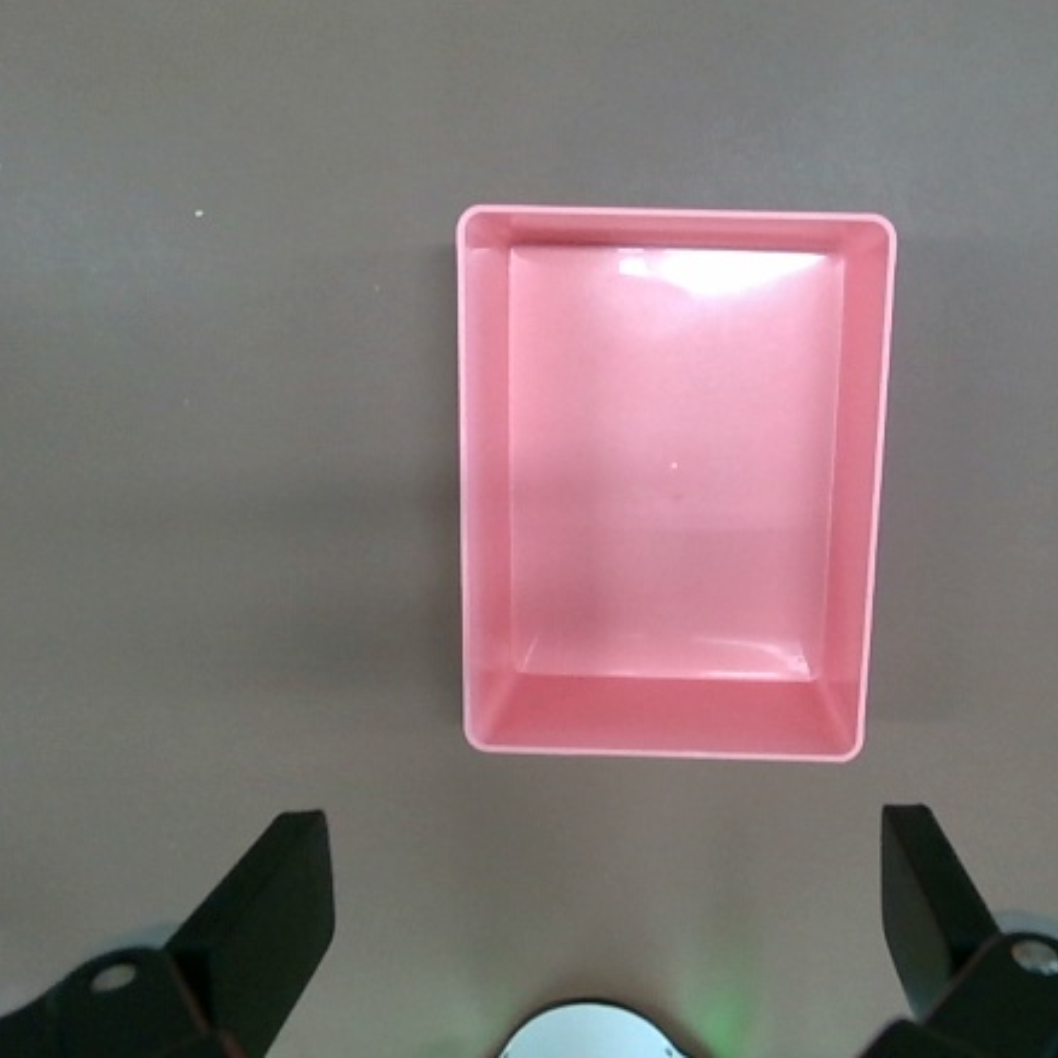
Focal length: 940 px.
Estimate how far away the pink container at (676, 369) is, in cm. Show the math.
Physical size: about 32.4 cm
Edge pixels: (664, 753), (677, 211)
Apparent size = sqrt((677 - 664)^2 + (753 - 211)^2) = 542 px
Distance from the camera = focal length * physical size / apparent size = 940 * 32.4 / 542 = 56.2 cm
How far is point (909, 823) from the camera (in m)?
0.139
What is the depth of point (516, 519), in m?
0.642
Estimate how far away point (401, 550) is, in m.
0.646
